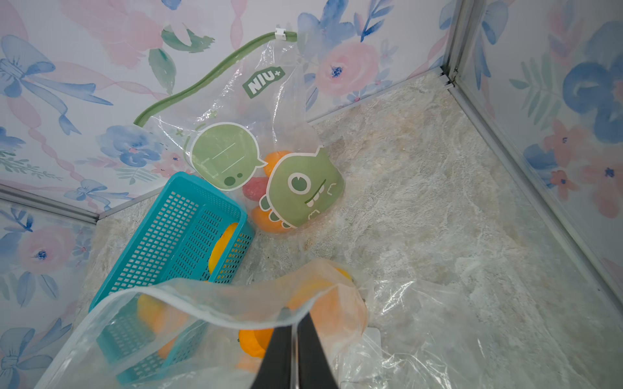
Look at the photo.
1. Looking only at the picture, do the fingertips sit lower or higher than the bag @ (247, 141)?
lower
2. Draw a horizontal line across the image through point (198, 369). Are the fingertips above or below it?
above
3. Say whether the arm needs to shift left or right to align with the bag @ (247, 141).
left
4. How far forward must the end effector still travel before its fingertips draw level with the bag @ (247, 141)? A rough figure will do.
31 centimeters
